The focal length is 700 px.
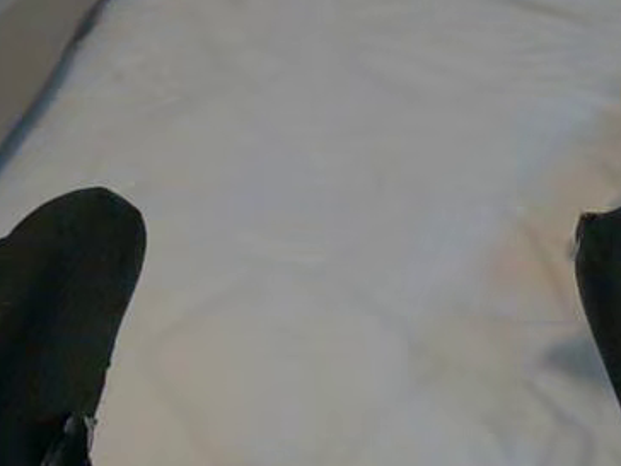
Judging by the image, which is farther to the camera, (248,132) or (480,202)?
(248,132)

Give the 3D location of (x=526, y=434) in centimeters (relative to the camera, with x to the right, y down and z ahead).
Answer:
(9.4, 8.8, 31.3)

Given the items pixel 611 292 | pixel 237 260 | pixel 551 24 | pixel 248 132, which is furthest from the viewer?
pixel 551 24

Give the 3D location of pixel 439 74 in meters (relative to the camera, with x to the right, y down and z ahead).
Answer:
(0.107, -0.132, 0.572)

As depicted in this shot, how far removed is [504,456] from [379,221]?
0.166 meters

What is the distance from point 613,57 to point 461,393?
37.3 cm

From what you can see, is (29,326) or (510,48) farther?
(510,48)

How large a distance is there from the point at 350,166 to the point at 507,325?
0.544 ft

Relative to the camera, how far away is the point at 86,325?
0.082m

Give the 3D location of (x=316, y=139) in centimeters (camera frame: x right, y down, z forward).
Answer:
(0.4, -6.9, 50.7)

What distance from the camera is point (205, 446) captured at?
1.051ft

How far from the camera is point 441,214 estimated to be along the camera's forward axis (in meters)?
0.431

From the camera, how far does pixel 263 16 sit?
2.269 ft

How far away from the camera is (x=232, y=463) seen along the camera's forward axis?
1.030 feet

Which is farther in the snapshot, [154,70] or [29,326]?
[154,70]

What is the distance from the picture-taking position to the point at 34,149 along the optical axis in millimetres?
523

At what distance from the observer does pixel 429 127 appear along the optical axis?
0.510 meters

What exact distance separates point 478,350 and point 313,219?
136 mm

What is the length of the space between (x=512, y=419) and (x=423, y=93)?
300 mm

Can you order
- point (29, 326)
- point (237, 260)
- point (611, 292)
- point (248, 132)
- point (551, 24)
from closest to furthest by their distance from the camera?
point (29, 326) → point (611, 292) → point (237, 260) → point (248, 132) → point (551, 24)

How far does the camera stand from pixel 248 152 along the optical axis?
1.639 ft

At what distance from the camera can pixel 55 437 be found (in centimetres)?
7.4

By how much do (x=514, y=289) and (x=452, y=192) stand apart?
0.297 feet
